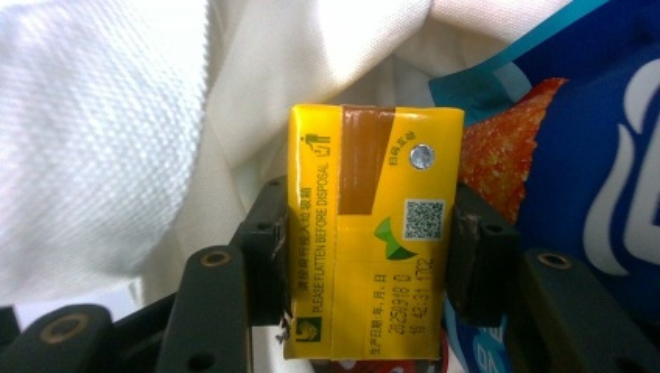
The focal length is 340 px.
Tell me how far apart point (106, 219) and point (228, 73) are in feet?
0.266

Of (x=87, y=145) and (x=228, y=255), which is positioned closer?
(x=87, y=145)

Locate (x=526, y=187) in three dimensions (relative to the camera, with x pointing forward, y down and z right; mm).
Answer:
(92, 0, 54)

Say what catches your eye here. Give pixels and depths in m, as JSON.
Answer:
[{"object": "blue snack bag", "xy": [592, 156], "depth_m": 0.079}, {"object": "upright yellow drink carton", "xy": [366, 233], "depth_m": 0.085}]

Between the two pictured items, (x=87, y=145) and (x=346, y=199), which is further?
(x=346, y=199)

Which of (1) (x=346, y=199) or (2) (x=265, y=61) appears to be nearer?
(1) (x=346, y=199)

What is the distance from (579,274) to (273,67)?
0.327 feet

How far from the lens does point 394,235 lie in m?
0.085

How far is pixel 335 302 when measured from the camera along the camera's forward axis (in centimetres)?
8.8

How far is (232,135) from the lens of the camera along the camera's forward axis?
115mm

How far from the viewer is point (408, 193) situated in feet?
0.274

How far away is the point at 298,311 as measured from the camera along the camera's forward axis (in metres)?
0.088

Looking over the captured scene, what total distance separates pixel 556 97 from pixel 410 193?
5.4 cm

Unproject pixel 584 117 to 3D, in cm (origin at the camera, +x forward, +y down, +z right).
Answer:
(8.3, -1.7, 6.3)

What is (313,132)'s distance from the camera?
8.0 cm

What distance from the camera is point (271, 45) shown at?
0.112 m

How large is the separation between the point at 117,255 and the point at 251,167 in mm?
72

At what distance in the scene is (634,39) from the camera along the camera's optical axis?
0.080 meters
